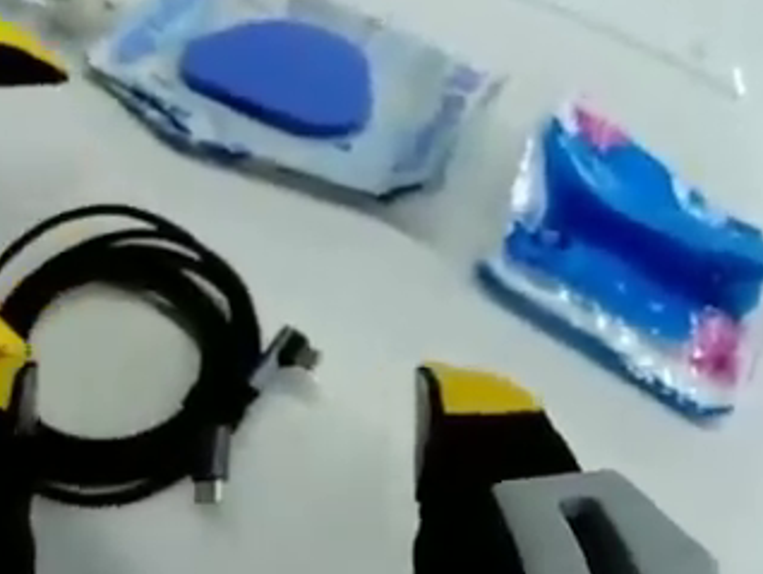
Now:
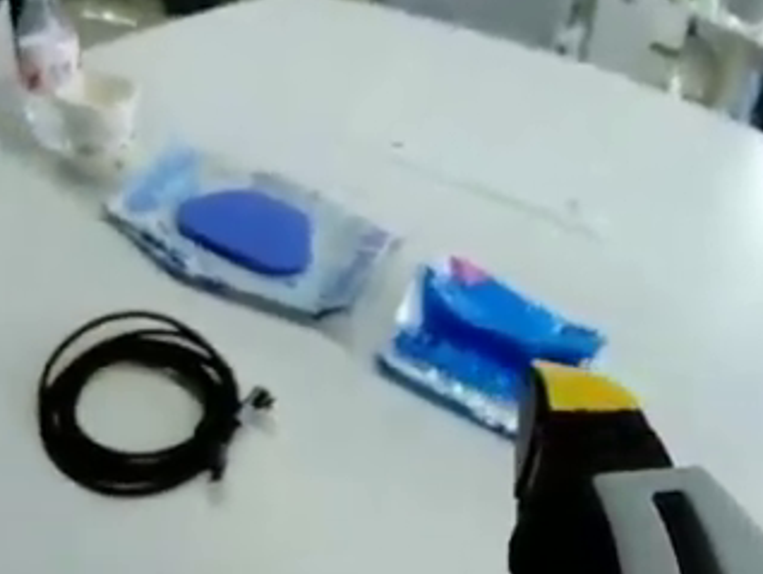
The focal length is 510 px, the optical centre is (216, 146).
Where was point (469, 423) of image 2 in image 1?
[613, 375]
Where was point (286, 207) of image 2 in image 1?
[332, 38]
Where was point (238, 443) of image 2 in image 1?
[256, 420]
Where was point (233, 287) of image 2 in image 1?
[259, 157]
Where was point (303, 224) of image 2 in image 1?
[358, 60]
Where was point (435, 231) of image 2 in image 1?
[542, 72]
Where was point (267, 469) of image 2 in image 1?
[301, 465]
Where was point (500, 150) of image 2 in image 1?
out of view
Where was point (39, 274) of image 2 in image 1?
out of view
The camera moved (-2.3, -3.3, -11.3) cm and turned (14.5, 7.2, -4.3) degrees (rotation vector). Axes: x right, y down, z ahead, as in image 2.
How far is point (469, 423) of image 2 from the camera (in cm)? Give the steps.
In image 1: (613, 375)
Lens distortion: too large to triangulate
Estimated depth ≈ 23.1 cm
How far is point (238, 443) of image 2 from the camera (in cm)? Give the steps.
In image 1: (256, 420)
Lens distortion: too large to triangulate
Estimated depth ≈ 23.5 cm
